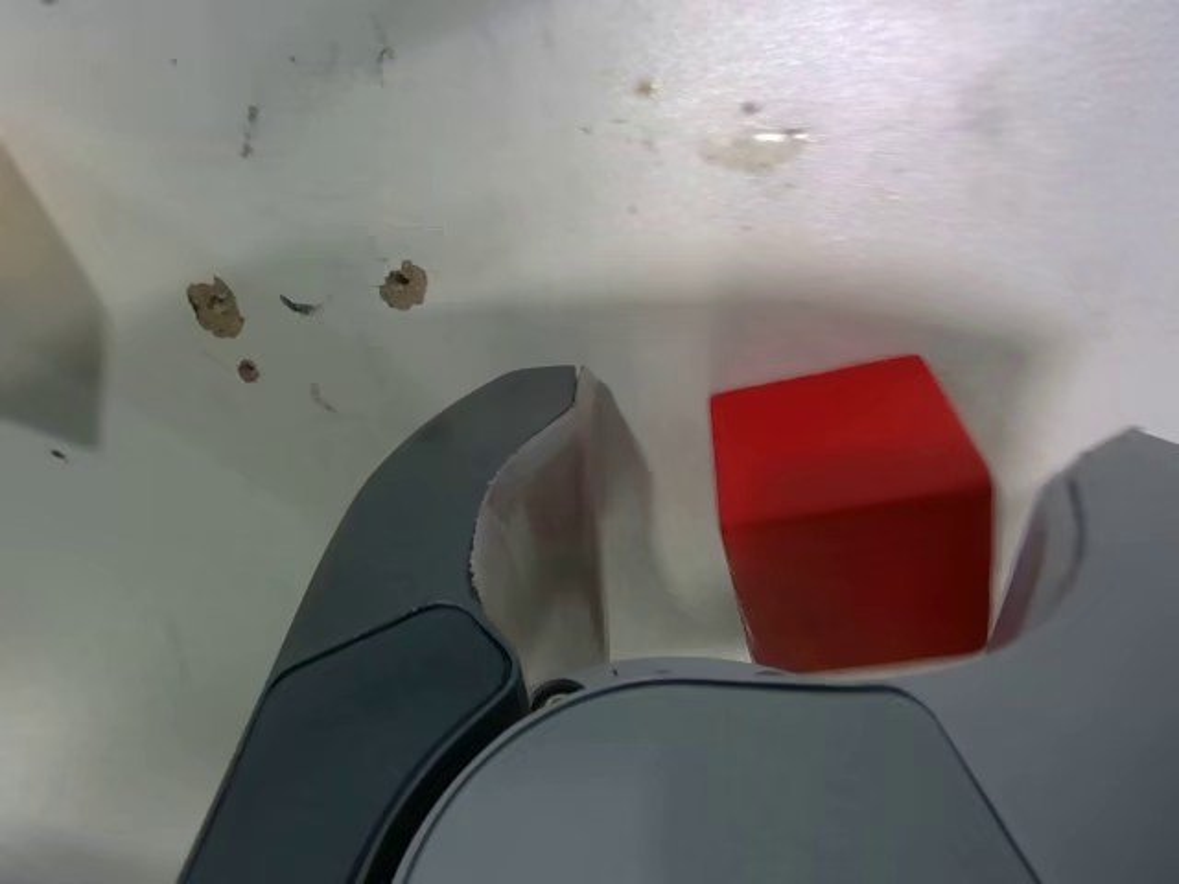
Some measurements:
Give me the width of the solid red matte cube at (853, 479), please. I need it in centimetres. 3.9 cm, roughly.
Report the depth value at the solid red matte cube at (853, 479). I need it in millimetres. About 110 mm from the camera.
